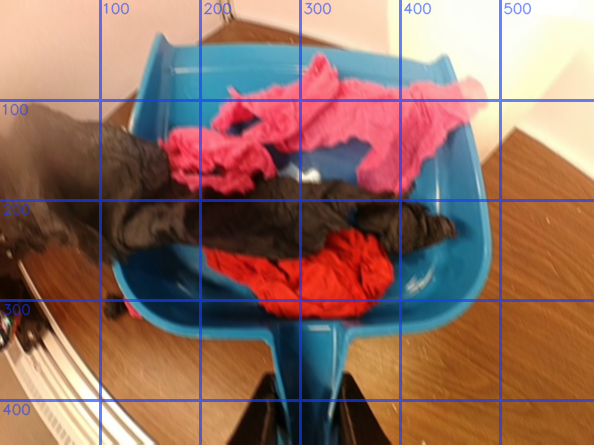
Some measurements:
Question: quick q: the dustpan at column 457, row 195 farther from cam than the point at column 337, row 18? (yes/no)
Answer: no

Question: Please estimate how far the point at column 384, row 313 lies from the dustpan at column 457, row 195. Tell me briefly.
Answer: That's roughly 4.9 centimeters.

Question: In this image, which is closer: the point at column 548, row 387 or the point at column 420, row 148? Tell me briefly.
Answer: The point at column 420, row 148 is nearer.

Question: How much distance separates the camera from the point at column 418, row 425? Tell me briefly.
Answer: Its depth is about 27.9 centimeters.

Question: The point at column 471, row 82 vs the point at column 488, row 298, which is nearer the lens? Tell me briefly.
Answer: The point at column 471, row 82 is in front.

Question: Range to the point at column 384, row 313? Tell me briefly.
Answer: It's about 9.4 centimeters away.

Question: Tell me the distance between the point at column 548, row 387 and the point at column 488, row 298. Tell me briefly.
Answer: roughly 15.5 centimeters

